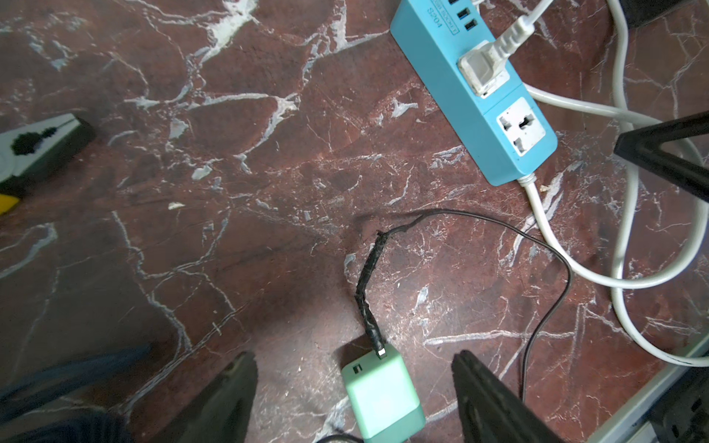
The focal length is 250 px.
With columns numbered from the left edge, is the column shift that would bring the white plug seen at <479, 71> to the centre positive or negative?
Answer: Negative
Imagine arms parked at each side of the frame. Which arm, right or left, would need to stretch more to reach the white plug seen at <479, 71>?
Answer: Left
